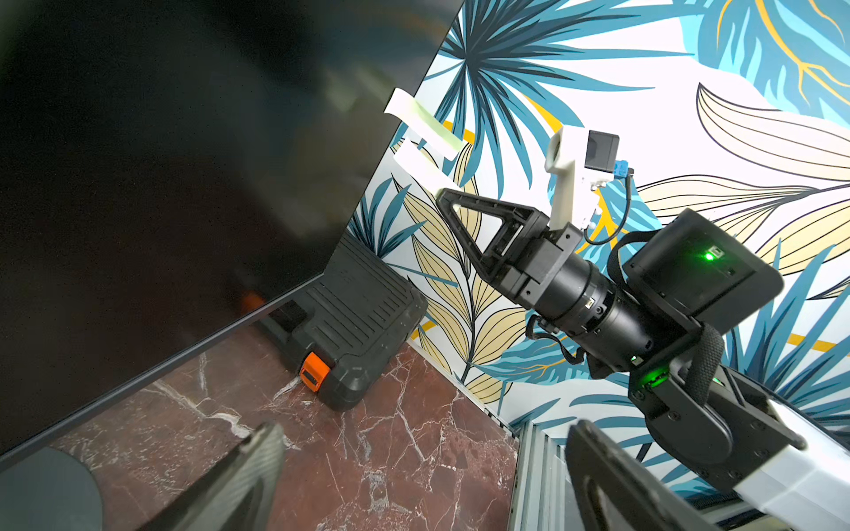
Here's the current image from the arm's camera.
Question: Where's the pale sticky note seen at (403, 105) relative to the claw, left or right?
Answer: left

Question: What's the remaining forward stroke to the pale sticky note seen at (403, 105) in millimetres? A rough figure will do. Say it as you would aloud.
Answer: two hundred one millimetres

Question: What vertical jog, in the gripper frame, puts the fingertips in line with the pale sticky note seen at (403, 105) in millimetres? A rough figure will do. Say it as you would aloud.
Answer: up by eighty-seven millimetres

